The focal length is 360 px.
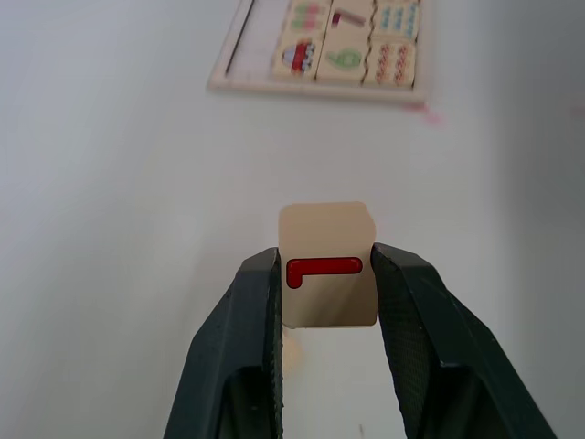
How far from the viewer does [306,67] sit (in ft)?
0.698

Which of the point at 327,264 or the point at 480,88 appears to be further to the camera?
the point at 480,88

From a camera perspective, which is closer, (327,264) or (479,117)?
(327,264)

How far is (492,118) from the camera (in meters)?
0.192

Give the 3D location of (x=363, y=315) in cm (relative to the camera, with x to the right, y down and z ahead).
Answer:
(1.9, 2.6, 9.6)

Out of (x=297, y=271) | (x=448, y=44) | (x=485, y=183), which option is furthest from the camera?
(x=448, y=44)

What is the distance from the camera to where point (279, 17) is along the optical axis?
0.771 ft

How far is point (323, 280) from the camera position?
0.096 meters

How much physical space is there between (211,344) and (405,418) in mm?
43

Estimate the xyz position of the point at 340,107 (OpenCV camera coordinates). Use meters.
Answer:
(0.027, -0.062, 0.202)

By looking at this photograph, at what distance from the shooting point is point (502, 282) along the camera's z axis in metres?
0.153

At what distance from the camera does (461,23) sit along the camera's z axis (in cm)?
22.7

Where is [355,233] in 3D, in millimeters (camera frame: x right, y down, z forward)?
(17, 4, 99)

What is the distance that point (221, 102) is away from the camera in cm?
21.0

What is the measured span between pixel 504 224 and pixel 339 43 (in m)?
0.140

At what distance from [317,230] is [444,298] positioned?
4.0 centimetres

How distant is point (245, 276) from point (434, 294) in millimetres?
39

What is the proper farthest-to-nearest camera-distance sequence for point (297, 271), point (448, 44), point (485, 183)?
point (448, 44), point (485, 183), point (297, 271)

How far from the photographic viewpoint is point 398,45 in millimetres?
217

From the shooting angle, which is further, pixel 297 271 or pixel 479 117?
pixel 479 117

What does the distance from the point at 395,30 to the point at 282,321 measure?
0.663ft

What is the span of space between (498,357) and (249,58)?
211 mm

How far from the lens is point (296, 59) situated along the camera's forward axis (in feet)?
0.709
